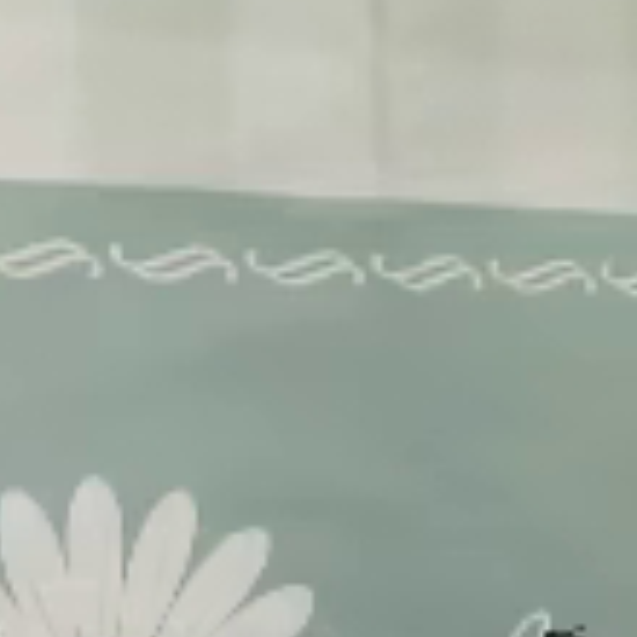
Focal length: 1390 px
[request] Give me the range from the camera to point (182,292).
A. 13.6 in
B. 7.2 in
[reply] A.
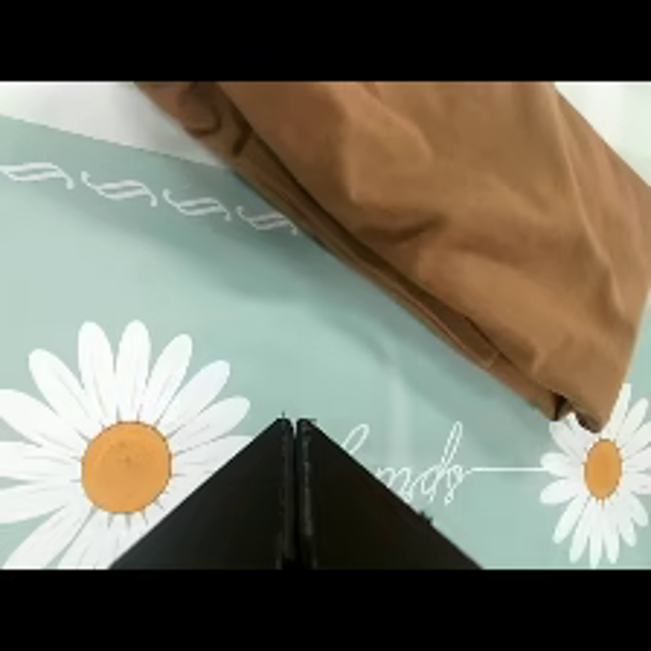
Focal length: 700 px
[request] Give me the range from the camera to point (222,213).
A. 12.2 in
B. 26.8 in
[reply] A.
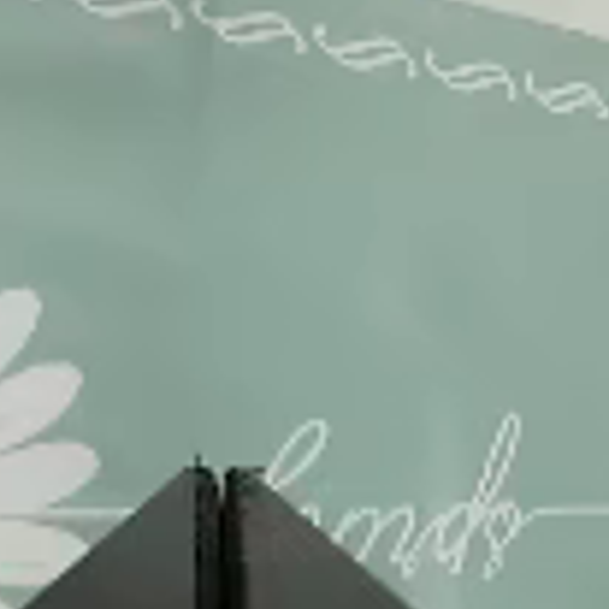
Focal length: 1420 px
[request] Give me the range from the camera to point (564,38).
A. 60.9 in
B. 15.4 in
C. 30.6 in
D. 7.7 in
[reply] B.
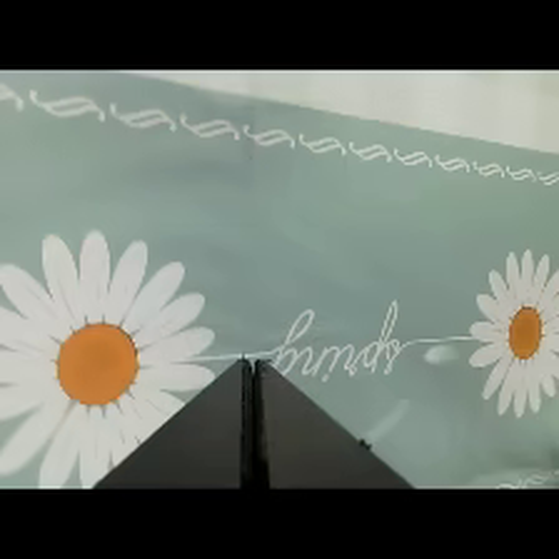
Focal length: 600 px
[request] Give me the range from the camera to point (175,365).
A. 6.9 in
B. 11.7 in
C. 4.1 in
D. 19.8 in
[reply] B.
